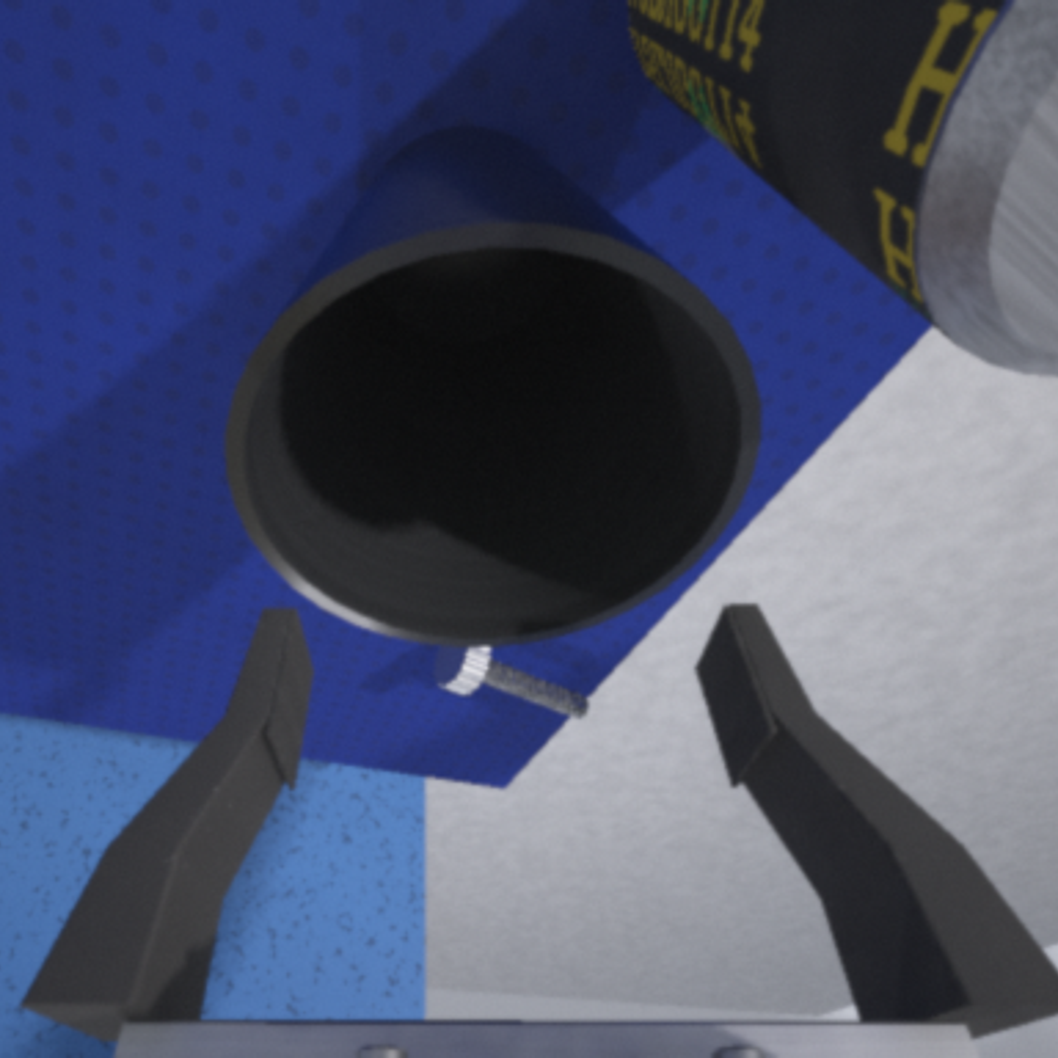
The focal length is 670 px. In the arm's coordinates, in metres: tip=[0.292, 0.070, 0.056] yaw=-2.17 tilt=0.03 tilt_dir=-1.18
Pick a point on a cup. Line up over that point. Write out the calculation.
Cup: at (489, 409)
Spot straight below the gripper: (473, 331)
Gap right in the image ≈ 0.003 m
Gap up in the image ≈ -0.008 m
Image right, in the arm's axes = (cos(yaw), sin(yaw)) = (cos(-2.17), sin(-2.17)) = (-0.564, -0.826)
Image up, in the arm's axes = (-sin(yaw), cos(yaw)) = (0.826, -0.564)
Move = gap right * image right + gap up * image up = 0.003 * (-0.564, -0.826) + (-0.008) * (0.826, -0.564) = (-0.008, 0.002) m
New position = tip + move = (0.292, 0.070) + (-0.008, 0.002) = (0.284, 0.072) m
Length of the move = sqrt((-0.008)^2 + 0.002^2) = 0.008 m
Lined up before the move (within 0.02 m)? 0.008 < 0.02, so yes
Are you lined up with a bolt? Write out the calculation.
Bolt: at (478, 665)
Spot straight below the gripper: (473, 331)
Gap right in the image ≈ 0.003 m
Gap up in the image ≈ -0.150 m
Image right, in the arm's axes = (cos(yaw), sin(yaw)) = (cos(-2.17), sin(-2.17)) = (-0.564, -0.826)
Image up, in the arm's axes = (-sin(yaw), cos(yaw)) = (0.826, -0.564)
Move = gap right * image right + gap up * image up = 0.003 * (-0.564, -0.826) + (-0.150) * (0.826, -0.564) = (-0.126, 0.082) m
New position = tip + move = (0.292, 0.070) + (-0.126, 0.082) = (0.166, 0.152) m
Length of the move = sqrt((-0.126)^2 + 0.082^2) = 0.150 m
Lined up (within 0.02 m)? 0.150 >= 0.02, so no
